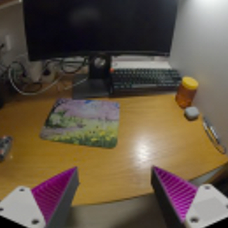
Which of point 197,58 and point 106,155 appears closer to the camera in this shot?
point 106,155

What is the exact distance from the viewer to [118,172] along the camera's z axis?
1.365ft

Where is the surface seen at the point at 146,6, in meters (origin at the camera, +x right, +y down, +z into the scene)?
(0.112, -0.375, 0.428)

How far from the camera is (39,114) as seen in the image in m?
0.547

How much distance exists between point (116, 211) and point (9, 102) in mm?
1041

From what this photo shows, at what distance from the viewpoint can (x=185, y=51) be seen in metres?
0.644

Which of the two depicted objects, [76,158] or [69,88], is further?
[69,88]

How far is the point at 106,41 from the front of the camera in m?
0.498

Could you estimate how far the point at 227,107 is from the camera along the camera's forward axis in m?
0.456

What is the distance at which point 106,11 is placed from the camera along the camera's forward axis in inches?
16.70

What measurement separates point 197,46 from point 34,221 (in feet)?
2.394

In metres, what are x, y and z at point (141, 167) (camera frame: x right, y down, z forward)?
(0.080, 0.159, 0.432)

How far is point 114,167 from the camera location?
0.427m

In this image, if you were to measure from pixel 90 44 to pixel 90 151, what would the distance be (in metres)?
0.360

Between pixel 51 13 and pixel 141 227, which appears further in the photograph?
pixel 141 227

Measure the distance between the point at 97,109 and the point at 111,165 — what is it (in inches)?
9.32

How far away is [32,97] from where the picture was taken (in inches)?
24.29

